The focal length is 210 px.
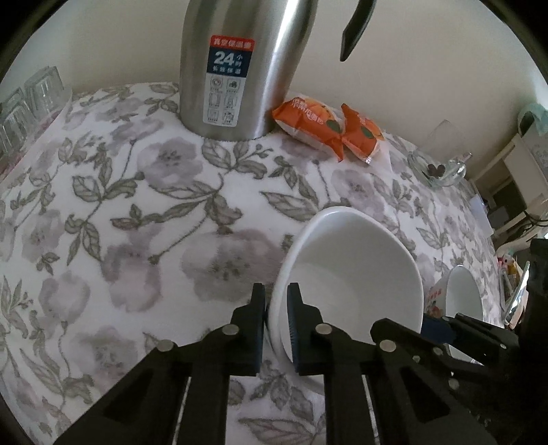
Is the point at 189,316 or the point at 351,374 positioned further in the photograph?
the point at 189,316

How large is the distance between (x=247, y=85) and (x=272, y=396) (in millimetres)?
257

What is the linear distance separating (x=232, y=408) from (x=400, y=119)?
1.764ft

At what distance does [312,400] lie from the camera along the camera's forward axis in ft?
0.413

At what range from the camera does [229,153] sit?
0.205 m

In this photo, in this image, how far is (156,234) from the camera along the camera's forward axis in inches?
5.92

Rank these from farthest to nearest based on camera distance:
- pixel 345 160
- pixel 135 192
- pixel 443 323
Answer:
pixel 345 160 > pixel 135 192 > pixel 443 323

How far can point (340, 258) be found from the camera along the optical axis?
160 millimetres

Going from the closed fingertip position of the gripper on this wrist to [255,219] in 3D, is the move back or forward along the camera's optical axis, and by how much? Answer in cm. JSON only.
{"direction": "forward", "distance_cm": 4.9}

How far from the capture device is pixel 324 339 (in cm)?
7.1

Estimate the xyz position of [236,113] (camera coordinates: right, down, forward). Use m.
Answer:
(-0.037, -0.121, 0.182)

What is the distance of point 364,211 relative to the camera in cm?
21.9

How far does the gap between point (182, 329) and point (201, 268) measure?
0.048m

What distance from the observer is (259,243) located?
0.562ft

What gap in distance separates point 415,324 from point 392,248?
0.193ft

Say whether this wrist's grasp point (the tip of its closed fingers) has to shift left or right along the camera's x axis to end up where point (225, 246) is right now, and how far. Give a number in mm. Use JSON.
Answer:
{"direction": "left", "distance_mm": 37}

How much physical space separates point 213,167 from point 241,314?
0.150 metres

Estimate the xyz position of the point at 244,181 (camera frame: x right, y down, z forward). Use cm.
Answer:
(-2.7, -5.1, 19.3)

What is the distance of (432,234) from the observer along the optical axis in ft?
0.807

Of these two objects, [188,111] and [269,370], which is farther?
[188,111]

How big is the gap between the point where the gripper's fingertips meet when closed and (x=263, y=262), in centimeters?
3.9

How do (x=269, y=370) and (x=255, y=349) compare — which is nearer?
(x=255, y=349)

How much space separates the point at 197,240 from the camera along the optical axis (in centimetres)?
15.8

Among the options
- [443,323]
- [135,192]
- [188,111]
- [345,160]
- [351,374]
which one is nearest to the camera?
[351,374]

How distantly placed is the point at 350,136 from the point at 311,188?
0.089 meters

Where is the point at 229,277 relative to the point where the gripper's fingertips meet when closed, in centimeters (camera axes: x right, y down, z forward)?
(-3.2, -0.4, 2.3)

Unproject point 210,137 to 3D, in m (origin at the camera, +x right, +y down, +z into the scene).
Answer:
(-0.068, -0.108, 0.206)
